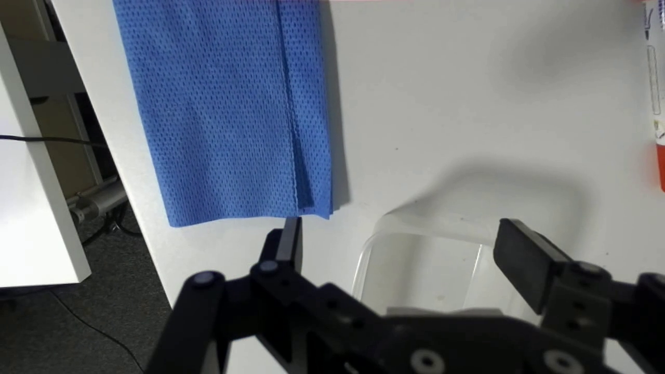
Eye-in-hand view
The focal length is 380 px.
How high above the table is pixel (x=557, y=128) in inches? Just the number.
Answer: 0.0
